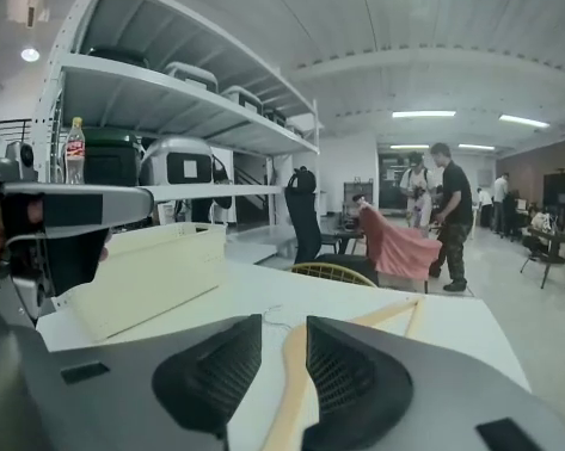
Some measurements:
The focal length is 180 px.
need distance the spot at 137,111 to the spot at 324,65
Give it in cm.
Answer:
240.4 centimeters.
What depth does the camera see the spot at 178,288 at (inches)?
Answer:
12.5 inches.
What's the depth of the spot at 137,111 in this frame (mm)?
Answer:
643 millimeters.
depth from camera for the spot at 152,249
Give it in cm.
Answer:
26.8 centimeters.
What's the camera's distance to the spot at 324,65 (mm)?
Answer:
1913 millimeters.
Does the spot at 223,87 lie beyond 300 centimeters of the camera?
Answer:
No.
